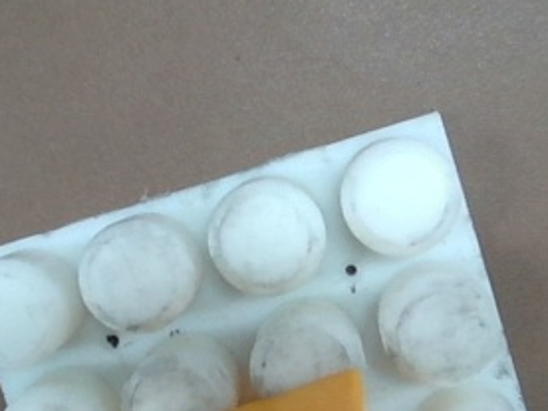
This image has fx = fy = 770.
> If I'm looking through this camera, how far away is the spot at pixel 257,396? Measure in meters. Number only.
0.183
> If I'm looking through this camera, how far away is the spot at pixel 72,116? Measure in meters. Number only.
0.193
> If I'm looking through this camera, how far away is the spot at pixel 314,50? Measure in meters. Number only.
0.186
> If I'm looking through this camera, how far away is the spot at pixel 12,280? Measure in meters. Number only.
0.176
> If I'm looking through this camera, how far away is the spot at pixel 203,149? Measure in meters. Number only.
0.191
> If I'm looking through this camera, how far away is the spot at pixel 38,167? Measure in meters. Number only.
0.195
